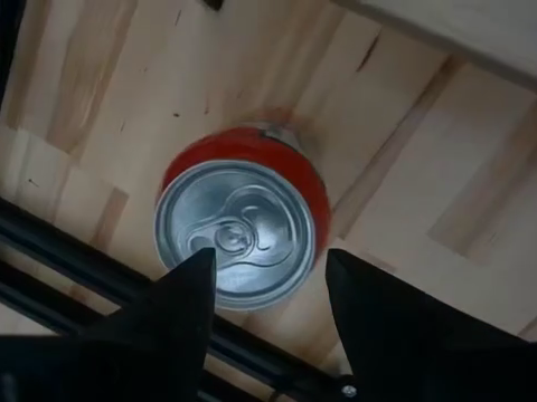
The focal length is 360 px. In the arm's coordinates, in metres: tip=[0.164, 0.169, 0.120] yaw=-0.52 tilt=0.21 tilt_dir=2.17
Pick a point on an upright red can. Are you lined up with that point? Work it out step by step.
Upright red can: pixel (238, 228)
Spot straight below the gripper: (281, 242)
Gap right in the picture ~ -0.016 m
Gap up in the picture ~ 0.005 m
Picture right, in the arm's axes = (cos(yaw), sin(yaw)) = (cos(-0.52), sin(-0.52)) = (0.868, -0.497)
Picture up, in the arm's axes = (-sin(yaw), cos(yaw)) = (0.497, 0.868)
Move = gap right * picture right + gap up * picture up = -0.016 * (0.868, -0.497) + 0.005 * (0.497, 0.868) = (-0.011, 0.012) m
New position = tip + move = (0.164, 0.169) + (-0.011, 0.012) = (0.153, 0.181) m
Distance to move = sqrt((-0.011)**2 + 0.012**2) = 0.016 m
Lined up (within 0.02 m)? 0.016 < 0.02, so yes
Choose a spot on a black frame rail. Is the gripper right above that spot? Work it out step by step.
Black frame rail: pixel (49, 241)
Spot straight below the gripper: (281, 242)
Gap right in the picture ~ -0.181 m
Gap up in the picture ~ -0.048 m
Picture right, in the arm's axes = (cos(yaw), sin(yaw)) = (cos(-0.52), sin(-0.52)) = (0.868, -0.497)
Picture up, in the arm's axes = (-sin(yaw), cos(yaw)) = (0.497, 0.868)
Move = gap right * picture right + gap up * picture up = -0.181 * (0.868, -0.497) + (-0.048) * (0.497, 0.868) = (-0.181, 0.048) m
New position = tip + move = (0.164, 0.169) + (-0.181, 0.048) = (-0.017, 0.217) m
Distance to move = sqrt((-0.181)**2 + 0.048**2) = 0.187 m
Lined up (within 0.02 m)? 0.187 >= 0.02, so no
